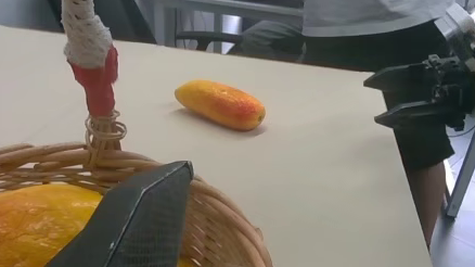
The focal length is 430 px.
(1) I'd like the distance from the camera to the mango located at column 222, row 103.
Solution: Its depth is about 19.3 in.
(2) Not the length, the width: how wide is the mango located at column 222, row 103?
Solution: roughly 1.7 in
